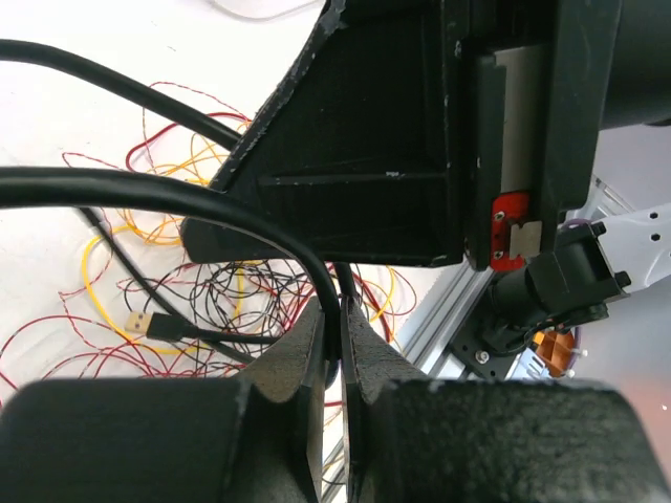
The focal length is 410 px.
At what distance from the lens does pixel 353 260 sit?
107mm

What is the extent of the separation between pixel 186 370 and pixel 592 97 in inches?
14.11

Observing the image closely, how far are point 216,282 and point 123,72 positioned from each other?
0.890 ft

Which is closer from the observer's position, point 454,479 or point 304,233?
point 454,479

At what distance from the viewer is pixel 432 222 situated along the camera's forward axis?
0.323 ft

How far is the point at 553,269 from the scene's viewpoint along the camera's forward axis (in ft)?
1.242

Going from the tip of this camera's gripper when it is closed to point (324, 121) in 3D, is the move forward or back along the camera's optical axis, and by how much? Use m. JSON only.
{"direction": "back", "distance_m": 0.057}

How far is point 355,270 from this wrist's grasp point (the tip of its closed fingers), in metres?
0.305

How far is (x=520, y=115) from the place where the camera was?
0.239 feet

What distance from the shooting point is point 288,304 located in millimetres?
412

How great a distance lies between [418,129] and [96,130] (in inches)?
17.13

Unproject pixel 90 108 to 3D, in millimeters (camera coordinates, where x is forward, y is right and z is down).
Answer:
(434, -241, -165)

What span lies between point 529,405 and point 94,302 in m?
0.392

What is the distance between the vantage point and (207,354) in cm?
37.2

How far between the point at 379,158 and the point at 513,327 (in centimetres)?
42.0

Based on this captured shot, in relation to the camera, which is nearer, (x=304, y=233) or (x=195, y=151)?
(x=304, y=233)

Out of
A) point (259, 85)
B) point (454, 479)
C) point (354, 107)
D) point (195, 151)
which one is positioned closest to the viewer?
point (454, 479)

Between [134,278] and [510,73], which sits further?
[134,278]

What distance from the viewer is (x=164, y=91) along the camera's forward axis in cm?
47.0

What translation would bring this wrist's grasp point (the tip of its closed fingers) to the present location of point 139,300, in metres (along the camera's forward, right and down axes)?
(0.224, -0.161, 0.015)

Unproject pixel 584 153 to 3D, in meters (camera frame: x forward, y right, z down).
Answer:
(0.073, 0.048, -0.020)

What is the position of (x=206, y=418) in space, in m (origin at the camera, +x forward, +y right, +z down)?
(0.033, -0.009, 0.012)

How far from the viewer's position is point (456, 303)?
47.4 cm

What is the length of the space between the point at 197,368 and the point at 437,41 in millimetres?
346

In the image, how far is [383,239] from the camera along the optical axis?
104 millimetres

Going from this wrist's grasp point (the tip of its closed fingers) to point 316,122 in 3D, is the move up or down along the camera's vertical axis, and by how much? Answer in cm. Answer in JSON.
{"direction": "up", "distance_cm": 5.0}

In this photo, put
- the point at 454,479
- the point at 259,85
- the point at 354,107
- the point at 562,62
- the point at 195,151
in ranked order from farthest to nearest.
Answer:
the point at 259,85, the point at 195,151, the point at 354,107, the point at 562,62, the point at 454,479
